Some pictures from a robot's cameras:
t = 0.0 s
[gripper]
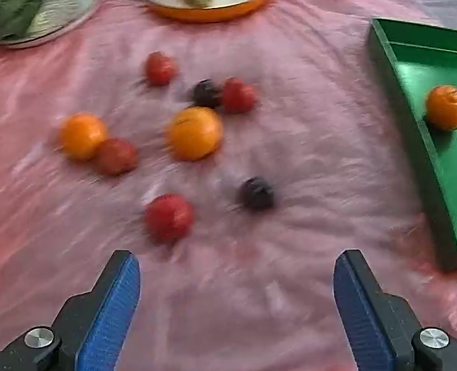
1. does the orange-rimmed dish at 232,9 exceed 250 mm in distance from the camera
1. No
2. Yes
2. Yes
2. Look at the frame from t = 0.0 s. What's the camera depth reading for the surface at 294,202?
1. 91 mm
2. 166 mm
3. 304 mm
3. 304 mm
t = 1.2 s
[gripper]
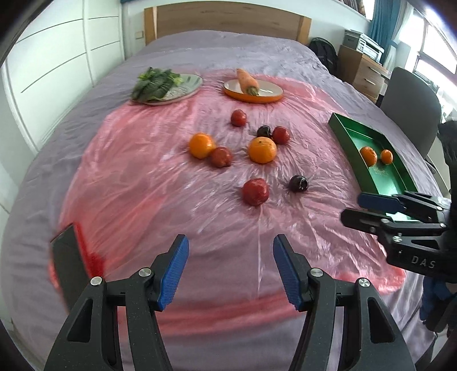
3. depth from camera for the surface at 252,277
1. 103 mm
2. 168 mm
2. 168 mm
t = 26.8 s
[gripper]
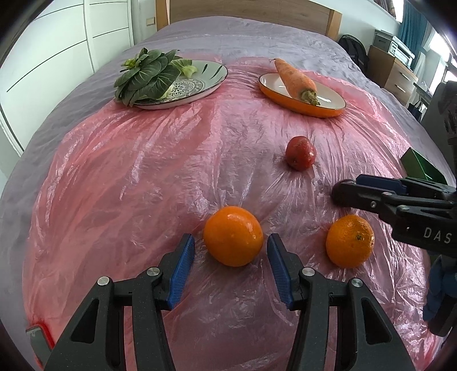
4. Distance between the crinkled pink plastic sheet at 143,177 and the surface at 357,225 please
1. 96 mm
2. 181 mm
2. 181 mm
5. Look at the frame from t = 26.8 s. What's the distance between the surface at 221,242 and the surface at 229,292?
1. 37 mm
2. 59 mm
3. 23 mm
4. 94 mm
1. 37 mm
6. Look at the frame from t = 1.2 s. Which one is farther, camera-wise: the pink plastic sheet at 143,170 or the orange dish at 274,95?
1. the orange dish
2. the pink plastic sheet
1. the orange dish
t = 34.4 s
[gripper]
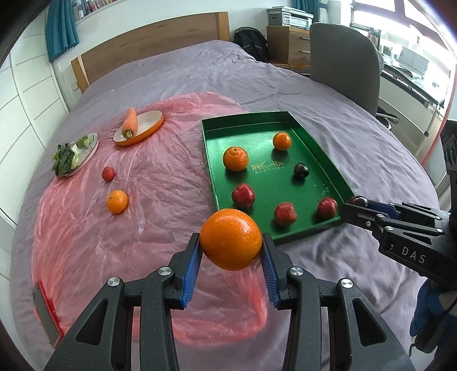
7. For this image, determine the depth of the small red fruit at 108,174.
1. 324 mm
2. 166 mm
1. 324 mm
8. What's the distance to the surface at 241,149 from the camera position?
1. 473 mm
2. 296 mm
2. 296 mm
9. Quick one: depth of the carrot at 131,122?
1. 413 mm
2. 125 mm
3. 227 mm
1. 413 mm
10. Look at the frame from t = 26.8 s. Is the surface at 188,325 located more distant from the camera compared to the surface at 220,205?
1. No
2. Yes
1. No
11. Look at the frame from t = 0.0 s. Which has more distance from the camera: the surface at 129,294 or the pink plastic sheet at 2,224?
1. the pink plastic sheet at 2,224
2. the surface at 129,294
1. the pink plastic sheet at 2,224
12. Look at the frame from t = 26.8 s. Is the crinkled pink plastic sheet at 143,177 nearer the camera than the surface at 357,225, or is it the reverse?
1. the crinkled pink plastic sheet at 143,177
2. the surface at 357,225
2. the surface at 357,225
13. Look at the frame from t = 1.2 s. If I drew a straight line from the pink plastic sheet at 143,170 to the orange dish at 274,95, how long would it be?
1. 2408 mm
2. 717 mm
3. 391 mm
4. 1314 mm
3. 391 mm
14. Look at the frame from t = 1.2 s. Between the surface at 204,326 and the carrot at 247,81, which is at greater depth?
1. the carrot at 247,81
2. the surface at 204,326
1. the carrot at 247,81
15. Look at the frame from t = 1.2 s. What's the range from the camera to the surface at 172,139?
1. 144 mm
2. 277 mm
2. 277 mm
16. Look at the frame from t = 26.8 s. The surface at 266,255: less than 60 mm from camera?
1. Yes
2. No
2. No
